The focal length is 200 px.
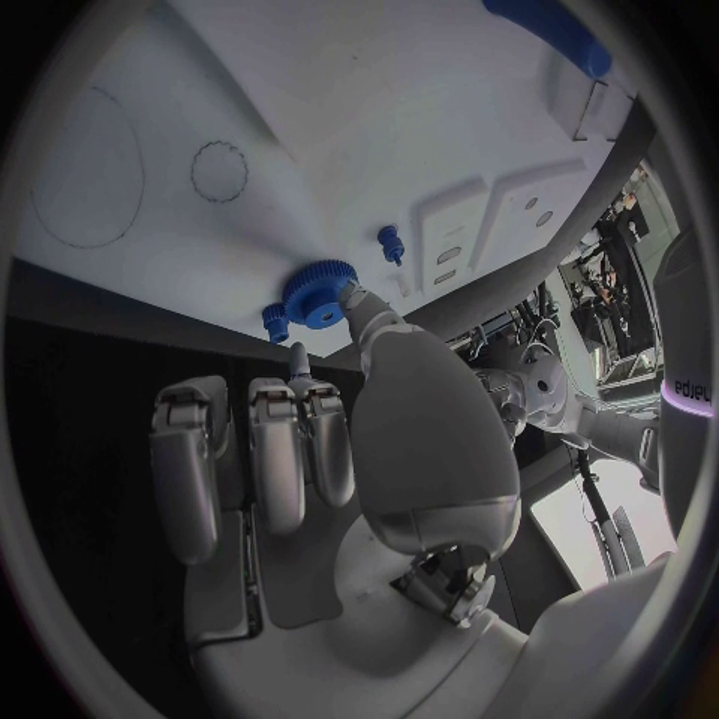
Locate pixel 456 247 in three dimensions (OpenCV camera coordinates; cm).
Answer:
(8.6, -7.6, 14.8)

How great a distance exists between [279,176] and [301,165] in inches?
0.40

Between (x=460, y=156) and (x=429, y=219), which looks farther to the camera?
(x=429, y=219)

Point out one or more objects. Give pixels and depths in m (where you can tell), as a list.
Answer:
- small blue peg (390,238): 0.117 m
- board (345,107)
- gear (318,292): 0.134 m

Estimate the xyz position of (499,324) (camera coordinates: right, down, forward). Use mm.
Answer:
(1110, -215, 1293)

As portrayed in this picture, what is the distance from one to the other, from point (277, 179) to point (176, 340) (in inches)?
5.58

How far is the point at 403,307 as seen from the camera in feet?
0.82

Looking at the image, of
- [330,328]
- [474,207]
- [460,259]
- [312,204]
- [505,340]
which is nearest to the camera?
[312,204]

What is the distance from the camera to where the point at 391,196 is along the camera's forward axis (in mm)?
97

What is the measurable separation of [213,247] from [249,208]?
0.03 m

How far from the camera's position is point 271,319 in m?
0.14

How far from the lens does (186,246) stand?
7.2 cm

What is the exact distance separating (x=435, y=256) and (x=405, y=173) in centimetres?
7.9

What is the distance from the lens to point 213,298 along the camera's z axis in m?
0.11

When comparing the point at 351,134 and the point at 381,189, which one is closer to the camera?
the point at 351,134

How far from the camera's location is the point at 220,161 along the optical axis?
51 millimetres

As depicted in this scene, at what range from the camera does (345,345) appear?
0.29 m

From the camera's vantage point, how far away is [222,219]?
7.2 centimetres
